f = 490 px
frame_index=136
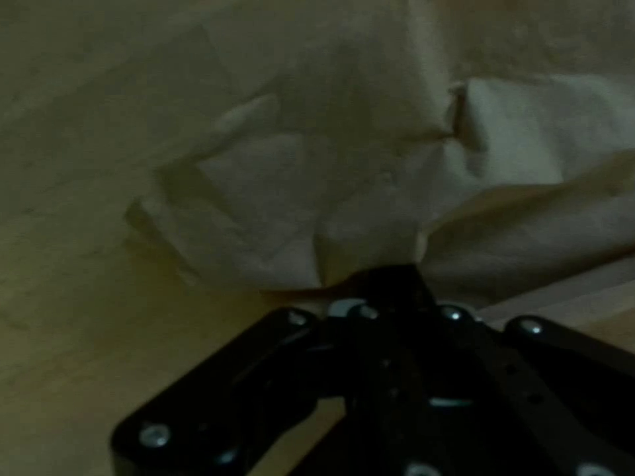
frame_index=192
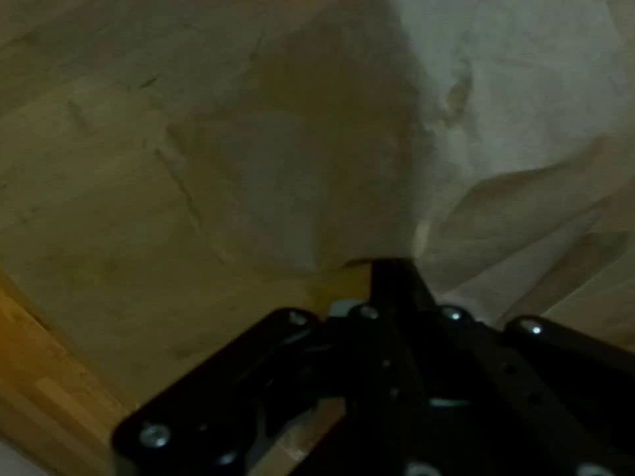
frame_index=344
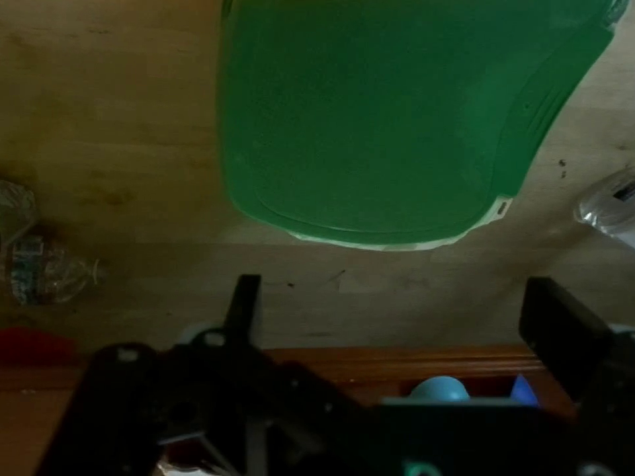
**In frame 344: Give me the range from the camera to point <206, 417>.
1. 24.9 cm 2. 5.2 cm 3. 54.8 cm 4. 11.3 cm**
4

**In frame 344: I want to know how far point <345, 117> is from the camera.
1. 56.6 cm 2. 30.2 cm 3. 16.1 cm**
2

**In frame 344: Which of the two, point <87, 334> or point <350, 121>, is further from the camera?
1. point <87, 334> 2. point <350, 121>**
1

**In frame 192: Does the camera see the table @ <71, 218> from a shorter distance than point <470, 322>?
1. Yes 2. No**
2

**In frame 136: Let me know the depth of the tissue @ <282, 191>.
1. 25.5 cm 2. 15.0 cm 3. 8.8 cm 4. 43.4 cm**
2

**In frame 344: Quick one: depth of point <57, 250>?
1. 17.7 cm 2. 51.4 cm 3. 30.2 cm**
2

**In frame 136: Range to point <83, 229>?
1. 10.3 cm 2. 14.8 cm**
2

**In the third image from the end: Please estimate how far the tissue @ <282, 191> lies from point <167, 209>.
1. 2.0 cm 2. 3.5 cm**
2

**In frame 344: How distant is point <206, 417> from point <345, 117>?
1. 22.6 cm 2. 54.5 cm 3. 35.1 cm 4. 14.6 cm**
1

